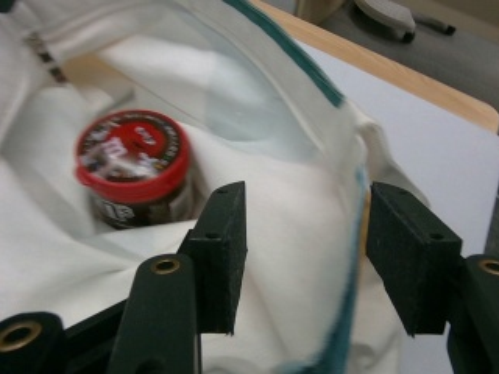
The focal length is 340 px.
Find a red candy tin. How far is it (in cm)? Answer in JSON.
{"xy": [133, 147], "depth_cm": 19.8}
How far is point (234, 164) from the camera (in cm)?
24.4
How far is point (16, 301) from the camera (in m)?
0.174
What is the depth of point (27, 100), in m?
0.228
